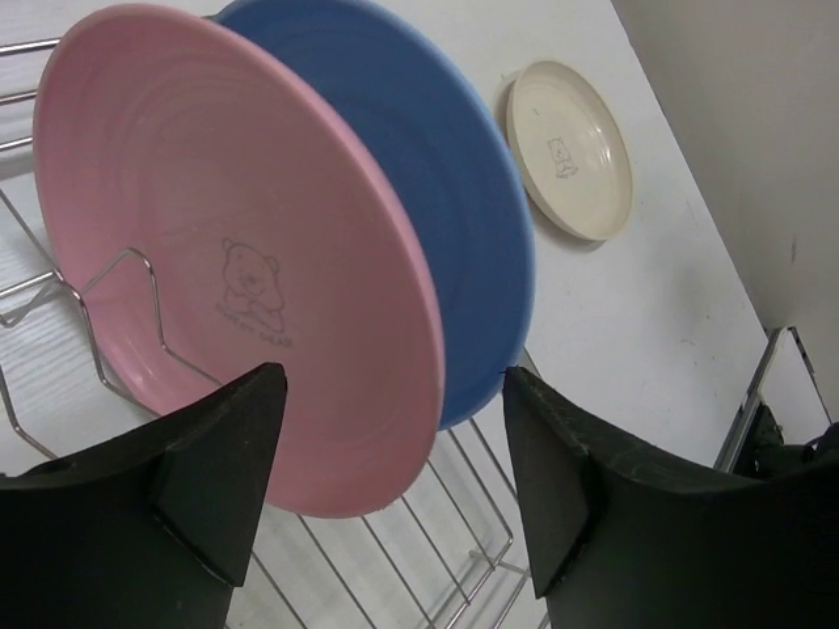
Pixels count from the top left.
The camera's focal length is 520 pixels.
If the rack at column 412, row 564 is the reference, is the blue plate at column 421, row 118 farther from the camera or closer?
closer
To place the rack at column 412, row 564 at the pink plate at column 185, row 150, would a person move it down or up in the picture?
up
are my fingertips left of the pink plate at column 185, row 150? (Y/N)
N.
